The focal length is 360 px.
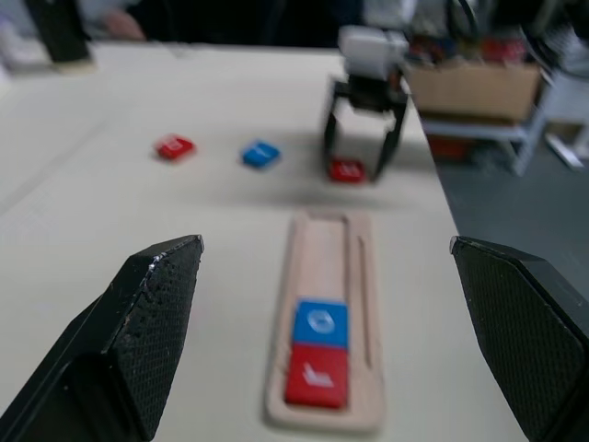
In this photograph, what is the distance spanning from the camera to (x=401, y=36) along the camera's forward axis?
29.5cm

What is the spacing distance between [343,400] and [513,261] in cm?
13.3

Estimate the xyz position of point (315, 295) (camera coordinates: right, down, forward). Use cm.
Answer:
(1.5, 4.8, 23.7)

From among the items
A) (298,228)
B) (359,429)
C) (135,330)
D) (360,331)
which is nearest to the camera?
(135,330)

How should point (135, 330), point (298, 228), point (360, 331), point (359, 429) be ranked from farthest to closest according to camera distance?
point (298, 228) → point (360, 331) → point (359, 429) → point (135, 330)

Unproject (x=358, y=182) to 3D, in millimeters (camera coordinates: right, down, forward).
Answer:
(63, -38, 346)

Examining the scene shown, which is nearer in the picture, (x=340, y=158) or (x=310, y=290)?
(x=310, y=290)

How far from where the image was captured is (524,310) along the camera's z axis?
7.0 centimetres

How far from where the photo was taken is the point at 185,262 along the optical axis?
0.289ft

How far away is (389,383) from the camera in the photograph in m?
0.195

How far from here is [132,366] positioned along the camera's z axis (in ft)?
0.206

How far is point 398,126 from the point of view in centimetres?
34.0

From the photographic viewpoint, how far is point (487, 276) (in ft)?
0.276

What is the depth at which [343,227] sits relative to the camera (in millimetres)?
291

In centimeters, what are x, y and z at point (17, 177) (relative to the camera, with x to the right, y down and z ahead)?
(-26.3, -4.3, 34.4)

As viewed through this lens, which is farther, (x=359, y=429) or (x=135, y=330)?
(x=359, y=429)

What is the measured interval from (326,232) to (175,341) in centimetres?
21.3

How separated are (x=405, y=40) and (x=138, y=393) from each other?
1.023ft

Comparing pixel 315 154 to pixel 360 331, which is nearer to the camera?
pixel 360 331

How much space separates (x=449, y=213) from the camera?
0.315 m

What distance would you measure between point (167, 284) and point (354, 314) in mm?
165
